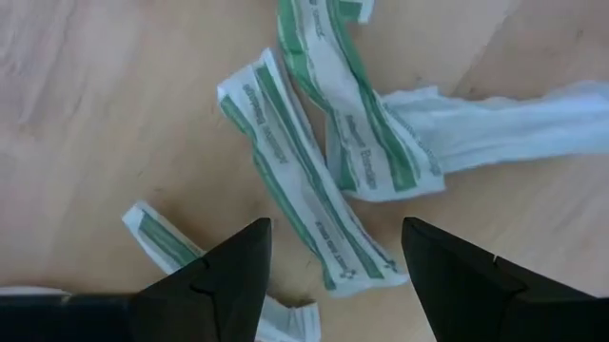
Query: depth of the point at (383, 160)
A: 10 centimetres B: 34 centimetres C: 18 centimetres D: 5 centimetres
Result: A
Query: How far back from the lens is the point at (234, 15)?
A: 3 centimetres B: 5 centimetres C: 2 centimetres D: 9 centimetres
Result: D
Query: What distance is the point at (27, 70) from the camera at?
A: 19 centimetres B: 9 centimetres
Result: B
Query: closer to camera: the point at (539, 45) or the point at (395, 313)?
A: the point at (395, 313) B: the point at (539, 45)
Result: B
